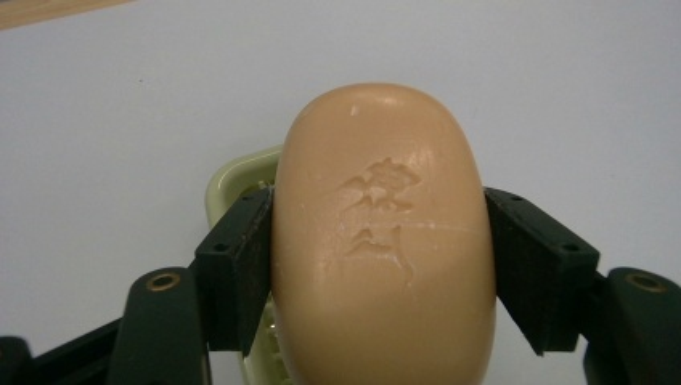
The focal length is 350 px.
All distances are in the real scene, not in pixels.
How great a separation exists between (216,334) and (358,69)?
19.6cm

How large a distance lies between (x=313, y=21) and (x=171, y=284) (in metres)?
0.23

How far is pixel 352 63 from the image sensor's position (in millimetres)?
232

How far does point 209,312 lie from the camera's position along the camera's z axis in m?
0.07

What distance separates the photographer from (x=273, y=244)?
0.281ft

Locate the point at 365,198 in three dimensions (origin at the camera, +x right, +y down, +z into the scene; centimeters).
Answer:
(0.6, 0.1, 8.0)

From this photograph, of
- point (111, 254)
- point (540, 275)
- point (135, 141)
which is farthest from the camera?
point (135, 141)

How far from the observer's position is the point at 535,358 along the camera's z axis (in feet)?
0.48

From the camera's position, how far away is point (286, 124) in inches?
8.22

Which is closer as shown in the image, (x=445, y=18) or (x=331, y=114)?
(x=331, y=114)

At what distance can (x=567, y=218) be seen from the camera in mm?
177

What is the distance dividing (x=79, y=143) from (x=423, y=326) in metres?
0.22

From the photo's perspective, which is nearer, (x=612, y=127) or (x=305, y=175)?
(x=305, y=175)

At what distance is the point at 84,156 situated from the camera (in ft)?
0.66

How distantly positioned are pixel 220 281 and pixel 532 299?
0.07 metres

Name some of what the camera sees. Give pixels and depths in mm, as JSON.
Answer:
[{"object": "pale green soap dish", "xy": [233, 182], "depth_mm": 156}]

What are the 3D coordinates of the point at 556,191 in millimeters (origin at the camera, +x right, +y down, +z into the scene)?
(115, -1, 185)

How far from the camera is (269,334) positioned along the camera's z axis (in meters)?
0.12
